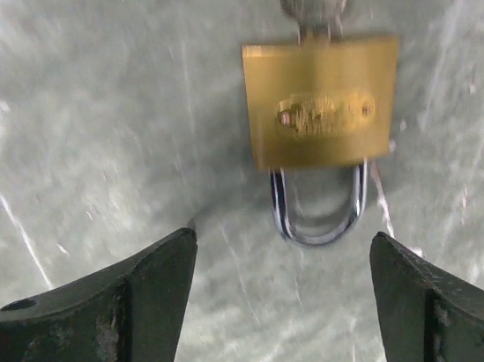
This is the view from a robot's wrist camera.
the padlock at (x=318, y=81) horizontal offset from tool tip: 1.2 cm right
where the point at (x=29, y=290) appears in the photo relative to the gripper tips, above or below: below
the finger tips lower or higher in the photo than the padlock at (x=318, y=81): lower
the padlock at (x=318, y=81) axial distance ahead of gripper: 1.7 cm
